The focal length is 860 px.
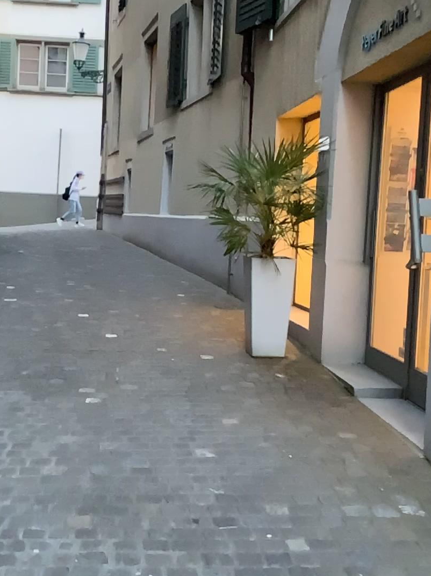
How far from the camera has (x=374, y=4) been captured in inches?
194

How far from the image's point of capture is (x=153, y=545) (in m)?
3.01

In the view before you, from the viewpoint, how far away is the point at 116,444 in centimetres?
399

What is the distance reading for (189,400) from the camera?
15.7ft

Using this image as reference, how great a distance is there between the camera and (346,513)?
3388mm

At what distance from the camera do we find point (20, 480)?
3480mm

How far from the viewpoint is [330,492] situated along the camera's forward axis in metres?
3.58

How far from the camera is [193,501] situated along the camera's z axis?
11.2 feet
